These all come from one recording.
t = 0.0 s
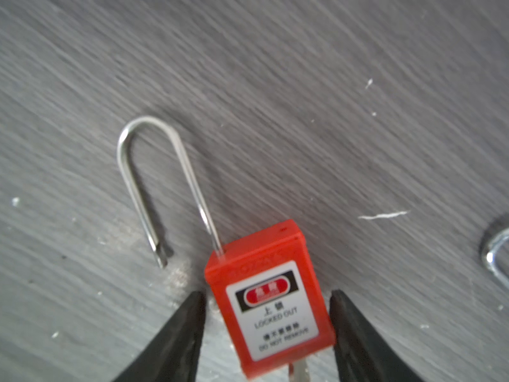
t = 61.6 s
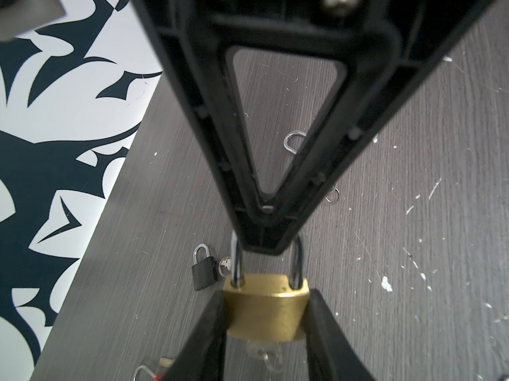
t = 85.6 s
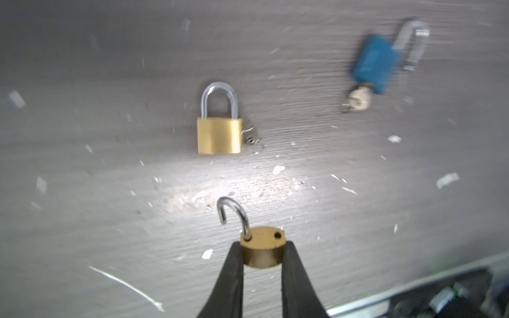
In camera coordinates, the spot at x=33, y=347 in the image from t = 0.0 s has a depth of 0.104 m.
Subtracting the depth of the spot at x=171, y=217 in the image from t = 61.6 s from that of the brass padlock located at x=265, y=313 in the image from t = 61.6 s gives -0.262 m.
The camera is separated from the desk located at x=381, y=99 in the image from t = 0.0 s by 0.090 m.
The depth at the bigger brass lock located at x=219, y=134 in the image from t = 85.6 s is 0.144 m.
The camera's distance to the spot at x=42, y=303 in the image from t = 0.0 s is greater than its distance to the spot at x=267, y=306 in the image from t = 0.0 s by 0.022 m.
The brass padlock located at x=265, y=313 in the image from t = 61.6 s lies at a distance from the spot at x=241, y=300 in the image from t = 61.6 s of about 0.011 m.
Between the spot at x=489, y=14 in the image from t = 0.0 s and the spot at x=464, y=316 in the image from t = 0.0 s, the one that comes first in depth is the spot at x=489, y=14 in the image from t = 0.0 s.
